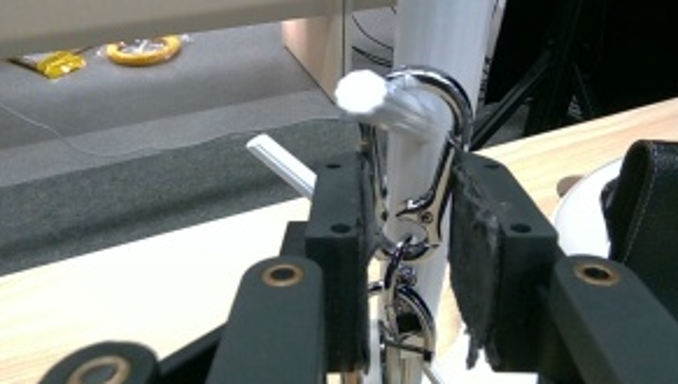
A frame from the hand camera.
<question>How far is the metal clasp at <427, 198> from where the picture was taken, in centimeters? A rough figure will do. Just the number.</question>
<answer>9</answer>
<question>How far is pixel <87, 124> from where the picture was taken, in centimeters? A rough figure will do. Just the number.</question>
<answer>165</answer>
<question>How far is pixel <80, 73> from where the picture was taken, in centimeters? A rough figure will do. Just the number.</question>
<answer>192</answer>
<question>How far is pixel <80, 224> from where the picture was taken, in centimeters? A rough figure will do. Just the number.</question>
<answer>129</answer>
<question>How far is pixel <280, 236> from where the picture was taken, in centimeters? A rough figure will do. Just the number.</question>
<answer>36</answer>
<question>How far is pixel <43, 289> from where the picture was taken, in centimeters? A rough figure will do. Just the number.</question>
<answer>32</answer>
